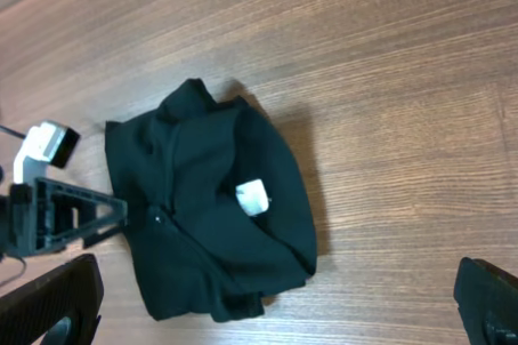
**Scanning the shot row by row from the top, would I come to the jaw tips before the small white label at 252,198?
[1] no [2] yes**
[1] no

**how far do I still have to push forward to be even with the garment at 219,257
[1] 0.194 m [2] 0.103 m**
[1] 0.194 m

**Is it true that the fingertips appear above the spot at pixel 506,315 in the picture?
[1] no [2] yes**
[2] yes

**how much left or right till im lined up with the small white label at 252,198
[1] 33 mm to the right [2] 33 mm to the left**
[2] 33 mm to the left

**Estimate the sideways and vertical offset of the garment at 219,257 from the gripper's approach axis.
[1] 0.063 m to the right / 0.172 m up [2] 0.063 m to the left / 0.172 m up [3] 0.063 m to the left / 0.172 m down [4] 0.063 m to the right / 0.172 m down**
[3] 0.063 m to the left / 0.172 m down

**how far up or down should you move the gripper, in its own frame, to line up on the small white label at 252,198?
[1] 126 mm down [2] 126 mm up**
[1] 126 mm down

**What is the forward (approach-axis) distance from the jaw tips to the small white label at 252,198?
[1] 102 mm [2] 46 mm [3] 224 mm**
[3] 224 mm

